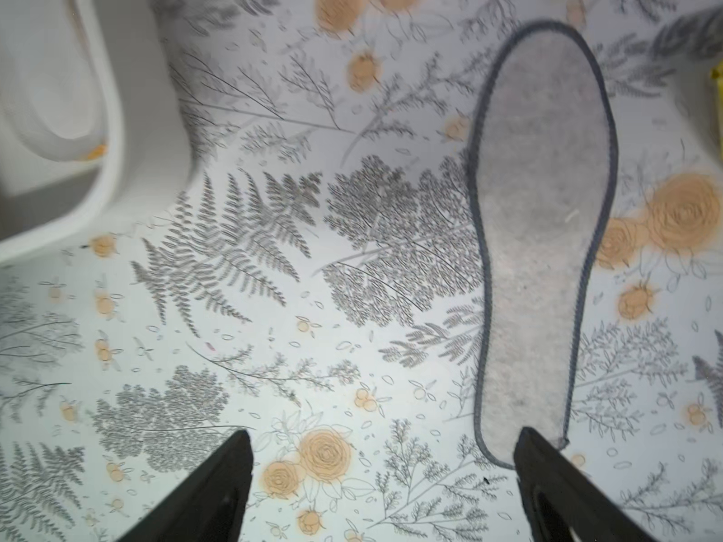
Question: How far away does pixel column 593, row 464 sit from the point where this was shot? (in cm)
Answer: Pixel column 593, row 464 appears at a camera distance of 20 centimetres.

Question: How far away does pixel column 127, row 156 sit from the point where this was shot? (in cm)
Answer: Pixel column 127, row 156 appears at a camera distance of 15 centimetres.

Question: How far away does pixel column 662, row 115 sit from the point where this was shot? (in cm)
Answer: Pixel column 662, row 115 appears at a camera distance of 17 centimetres.

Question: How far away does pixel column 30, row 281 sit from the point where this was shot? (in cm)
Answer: Pixel column 30, row 281 appears at a camera distance of 25 centimetres.

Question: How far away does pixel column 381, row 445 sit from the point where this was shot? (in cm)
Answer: Pixel column 381, row 445 appears at a camera distance of 22 centimetres.

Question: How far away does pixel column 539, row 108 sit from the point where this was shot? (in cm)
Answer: Pixel column 539, row 108 appears at a camera distance of 18 centimetres.

